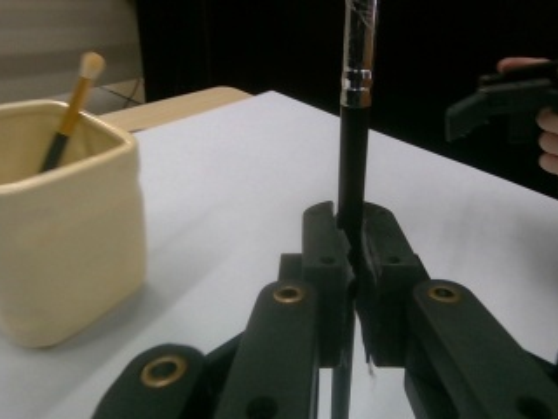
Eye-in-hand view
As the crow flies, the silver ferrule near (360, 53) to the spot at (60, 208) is 16.0 centimetres.
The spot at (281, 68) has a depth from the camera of 122.1 centimetres.
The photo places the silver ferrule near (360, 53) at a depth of 7.6 centimetres.
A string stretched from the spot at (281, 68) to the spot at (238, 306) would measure 108.8 centimetres.
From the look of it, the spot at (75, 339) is 23.2 centimetres from the camera.
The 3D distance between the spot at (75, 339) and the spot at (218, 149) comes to 26.9 centimetres.
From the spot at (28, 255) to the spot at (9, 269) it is 1.1 centimetres.
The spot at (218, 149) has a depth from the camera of 45.1 centimetres.
